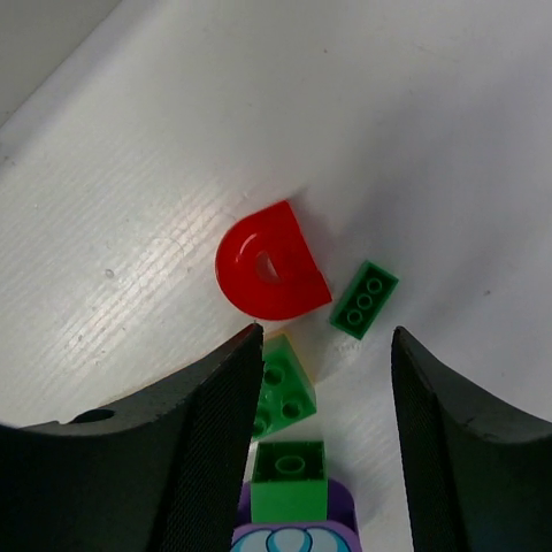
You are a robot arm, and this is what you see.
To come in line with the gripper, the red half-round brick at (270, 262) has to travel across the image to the right.
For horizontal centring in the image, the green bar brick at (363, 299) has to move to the left.
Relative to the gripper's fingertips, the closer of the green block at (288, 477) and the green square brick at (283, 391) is the green square brick.
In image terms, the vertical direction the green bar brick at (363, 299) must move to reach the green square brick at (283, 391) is down.
